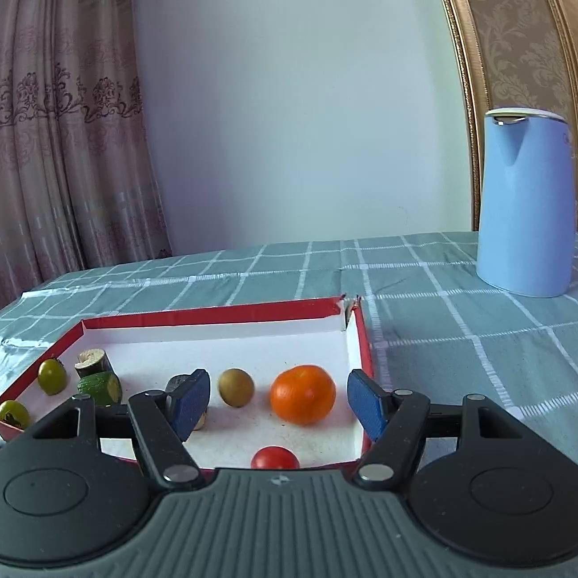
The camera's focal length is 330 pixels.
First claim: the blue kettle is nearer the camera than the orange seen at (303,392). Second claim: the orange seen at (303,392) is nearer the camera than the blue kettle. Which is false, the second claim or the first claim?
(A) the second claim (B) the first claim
(B)
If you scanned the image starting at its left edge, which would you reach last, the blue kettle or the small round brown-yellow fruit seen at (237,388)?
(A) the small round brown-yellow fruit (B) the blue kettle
(B)
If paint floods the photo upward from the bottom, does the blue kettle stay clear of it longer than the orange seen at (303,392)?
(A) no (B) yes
(B)
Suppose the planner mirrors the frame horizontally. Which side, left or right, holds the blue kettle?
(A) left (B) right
(A)
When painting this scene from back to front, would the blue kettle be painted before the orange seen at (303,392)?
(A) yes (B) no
(A)
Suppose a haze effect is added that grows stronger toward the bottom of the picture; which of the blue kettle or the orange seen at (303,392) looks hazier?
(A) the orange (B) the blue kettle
(A)
